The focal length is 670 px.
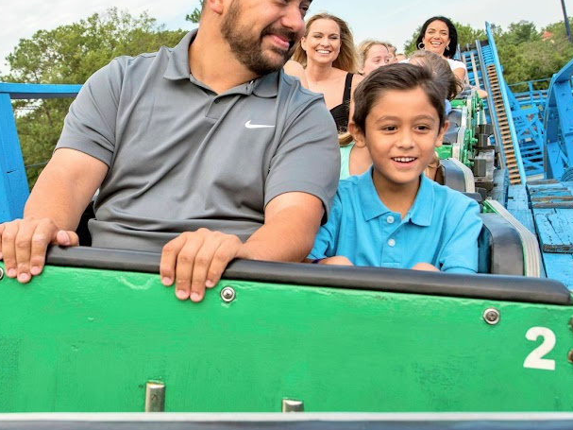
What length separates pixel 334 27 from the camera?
3729 millimetres

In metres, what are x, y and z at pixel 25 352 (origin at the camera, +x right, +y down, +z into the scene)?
(-0.46, 0.25, 1.16)

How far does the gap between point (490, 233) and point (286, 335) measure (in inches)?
28.0

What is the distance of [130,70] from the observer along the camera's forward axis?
71.7 inches

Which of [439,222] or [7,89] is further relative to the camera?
[7,89]

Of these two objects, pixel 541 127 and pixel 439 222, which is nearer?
pixel 439 222

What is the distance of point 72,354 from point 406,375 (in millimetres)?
556

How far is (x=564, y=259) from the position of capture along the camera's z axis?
11.2 feet

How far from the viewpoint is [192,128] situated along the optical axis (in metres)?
1.70

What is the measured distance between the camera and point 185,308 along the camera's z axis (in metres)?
1.11

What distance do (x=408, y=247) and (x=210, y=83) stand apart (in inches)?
26.7

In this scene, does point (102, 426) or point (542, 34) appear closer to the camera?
point (102, 426)

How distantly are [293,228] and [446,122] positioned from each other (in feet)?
2.73

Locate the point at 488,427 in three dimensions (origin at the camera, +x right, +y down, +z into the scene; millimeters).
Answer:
(180, 191, 654)

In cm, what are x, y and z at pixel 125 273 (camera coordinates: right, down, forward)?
(-27, 10, 111)

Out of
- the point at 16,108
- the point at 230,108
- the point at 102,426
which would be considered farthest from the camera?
the point at 16,108

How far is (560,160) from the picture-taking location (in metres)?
10.6

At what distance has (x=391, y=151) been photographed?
1845 mm

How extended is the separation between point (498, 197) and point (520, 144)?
36.5 ft

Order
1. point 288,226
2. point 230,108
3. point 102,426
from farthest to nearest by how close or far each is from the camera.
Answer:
point 230,108 > point 288,226 > point 102,426

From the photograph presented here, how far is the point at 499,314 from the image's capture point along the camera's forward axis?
105 cm

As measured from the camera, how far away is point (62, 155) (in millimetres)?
1650

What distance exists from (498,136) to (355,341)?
33.4 ft
